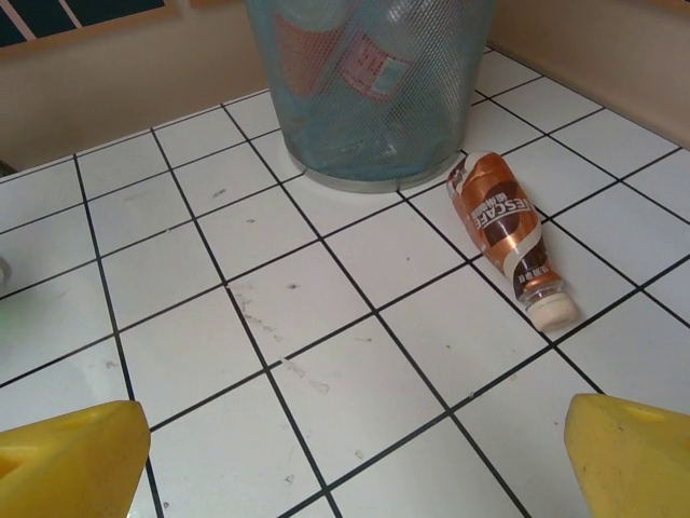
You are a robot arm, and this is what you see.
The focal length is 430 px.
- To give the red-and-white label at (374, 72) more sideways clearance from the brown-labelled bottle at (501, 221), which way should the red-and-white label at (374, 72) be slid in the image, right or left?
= left
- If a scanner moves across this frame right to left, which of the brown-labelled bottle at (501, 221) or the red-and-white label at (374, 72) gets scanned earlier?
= the brown-labelled bottle
